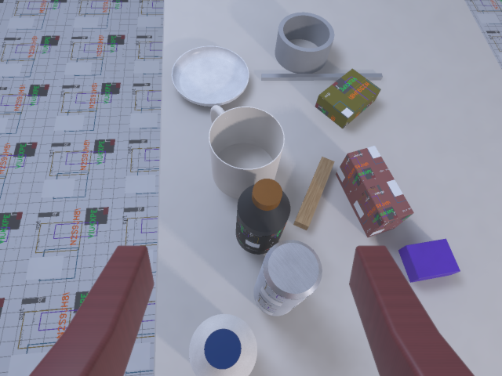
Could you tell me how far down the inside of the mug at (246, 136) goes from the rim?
8.1 cm
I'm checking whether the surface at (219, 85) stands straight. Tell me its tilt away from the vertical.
90°
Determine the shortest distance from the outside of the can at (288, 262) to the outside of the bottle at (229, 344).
3.1 cm
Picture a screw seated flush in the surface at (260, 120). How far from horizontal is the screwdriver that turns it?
0°
